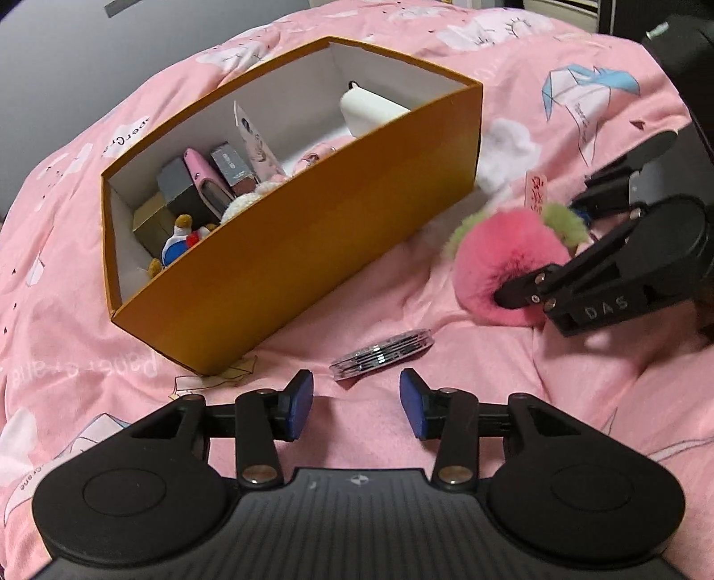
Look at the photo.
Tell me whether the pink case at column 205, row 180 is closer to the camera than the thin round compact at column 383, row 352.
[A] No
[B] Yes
A
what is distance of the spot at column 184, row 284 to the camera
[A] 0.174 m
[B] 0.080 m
A
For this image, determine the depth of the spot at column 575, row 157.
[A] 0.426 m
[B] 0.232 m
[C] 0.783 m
B
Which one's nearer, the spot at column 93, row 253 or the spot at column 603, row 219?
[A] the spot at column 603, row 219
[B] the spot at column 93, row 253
A
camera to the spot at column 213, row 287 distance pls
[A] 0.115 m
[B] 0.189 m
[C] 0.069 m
B
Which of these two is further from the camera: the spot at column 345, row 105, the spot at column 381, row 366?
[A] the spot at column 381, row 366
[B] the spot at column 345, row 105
B
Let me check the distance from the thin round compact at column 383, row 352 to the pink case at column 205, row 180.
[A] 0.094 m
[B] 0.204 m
B
